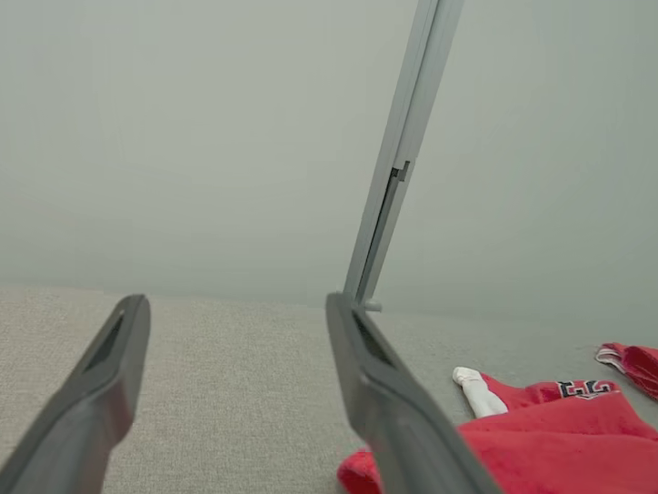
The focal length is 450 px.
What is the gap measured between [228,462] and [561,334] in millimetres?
482

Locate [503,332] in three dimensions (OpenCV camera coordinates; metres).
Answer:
(0.207, 0.104, 0.569)

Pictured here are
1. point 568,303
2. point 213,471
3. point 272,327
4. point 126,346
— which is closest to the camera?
point 126,346

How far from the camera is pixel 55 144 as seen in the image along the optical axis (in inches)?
24.96

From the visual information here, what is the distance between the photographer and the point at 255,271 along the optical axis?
31.41 inches

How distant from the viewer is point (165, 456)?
269 millimetres

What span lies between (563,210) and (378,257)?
365mm

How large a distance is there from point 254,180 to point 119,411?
0.69m

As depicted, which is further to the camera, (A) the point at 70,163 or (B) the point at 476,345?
(A) the point at 70,163

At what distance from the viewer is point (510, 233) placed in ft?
2.99

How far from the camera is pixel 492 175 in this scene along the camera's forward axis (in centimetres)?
86.4

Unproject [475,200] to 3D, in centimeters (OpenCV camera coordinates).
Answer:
(26.2, -8.2, 87.2)

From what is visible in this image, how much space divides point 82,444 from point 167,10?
0.70 m

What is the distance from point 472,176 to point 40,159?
729 millimetres

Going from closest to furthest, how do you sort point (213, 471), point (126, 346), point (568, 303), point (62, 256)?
point (126, 346) → point (213, 471) → point (62, 256) → point (568, 303)

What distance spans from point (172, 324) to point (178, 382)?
0.10 metres

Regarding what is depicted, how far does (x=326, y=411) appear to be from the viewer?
0.35 m

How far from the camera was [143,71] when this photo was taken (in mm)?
640

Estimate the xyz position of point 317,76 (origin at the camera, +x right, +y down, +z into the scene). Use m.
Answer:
(-0.020, -0.265, 0.721)

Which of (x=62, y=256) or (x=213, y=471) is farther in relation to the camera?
(x=62, y=256)

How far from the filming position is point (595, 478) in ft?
0.94

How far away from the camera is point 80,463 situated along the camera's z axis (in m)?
0.06

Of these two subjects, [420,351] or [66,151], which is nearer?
[420,351]
